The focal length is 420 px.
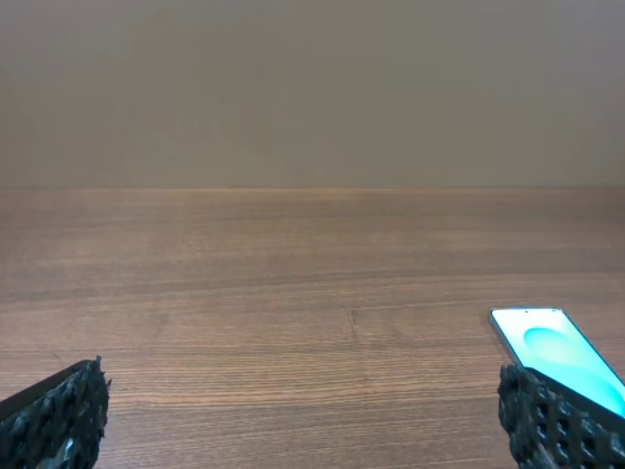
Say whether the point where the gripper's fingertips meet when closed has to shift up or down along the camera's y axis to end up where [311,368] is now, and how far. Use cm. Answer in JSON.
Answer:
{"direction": "down", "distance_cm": 7.0}

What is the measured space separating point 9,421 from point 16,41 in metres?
0.60

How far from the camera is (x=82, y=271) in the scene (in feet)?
1.41

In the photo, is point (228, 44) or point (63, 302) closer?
point (63, 302)

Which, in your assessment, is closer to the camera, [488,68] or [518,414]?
[518,414]

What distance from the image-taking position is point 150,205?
0.57 metres

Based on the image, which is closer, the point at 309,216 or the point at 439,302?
the point at 439,302

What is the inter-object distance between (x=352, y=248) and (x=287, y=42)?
0.908 feet

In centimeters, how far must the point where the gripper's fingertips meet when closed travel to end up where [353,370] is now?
24.6

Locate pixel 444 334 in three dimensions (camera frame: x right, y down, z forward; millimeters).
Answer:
(115, 87, 367)

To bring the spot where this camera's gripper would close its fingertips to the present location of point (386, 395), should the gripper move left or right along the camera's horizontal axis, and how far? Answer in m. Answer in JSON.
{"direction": "right", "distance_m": 0.055}

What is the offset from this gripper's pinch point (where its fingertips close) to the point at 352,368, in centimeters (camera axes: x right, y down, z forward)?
(3.2, 7.1, 23.5)

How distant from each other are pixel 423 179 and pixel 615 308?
313 millimetres

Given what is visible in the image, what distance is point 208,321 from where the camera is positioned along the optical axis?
371 millimetres

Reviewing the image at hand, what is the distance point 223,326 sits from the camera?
36.5 cm

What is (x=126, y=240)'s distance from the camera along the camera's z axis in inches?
19.16

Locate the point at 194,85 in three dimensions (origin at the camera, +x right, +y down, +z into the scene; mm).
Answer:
(-154, -196, 553)

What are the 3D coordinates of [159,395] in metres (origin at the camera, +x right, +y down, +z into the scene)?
(-0.110, 0.115, 0.301)

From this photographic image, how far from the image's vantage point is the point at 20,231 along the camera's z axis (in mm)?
496

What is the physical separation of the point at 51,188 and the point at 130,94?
0.611 feet

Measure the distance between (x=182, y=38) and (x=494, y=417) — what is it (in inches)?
20.69

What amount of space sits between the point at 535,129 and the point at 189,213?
51.4 centimetres

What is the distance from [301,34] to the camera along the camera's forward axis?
534mm

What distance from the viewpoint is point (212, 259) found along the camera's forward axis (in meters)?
0.46

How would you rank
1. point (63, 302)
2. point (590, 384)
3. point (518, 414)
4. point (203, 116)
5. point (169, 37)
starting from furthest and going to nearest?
point (203, 116)
point (169, 37)
point (63, 302)
point (590, 384)
point (518, 414)

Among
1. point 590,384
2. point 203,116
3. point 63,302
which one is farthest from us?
point 203,116

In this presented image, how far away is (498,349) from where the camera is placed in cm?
35.4
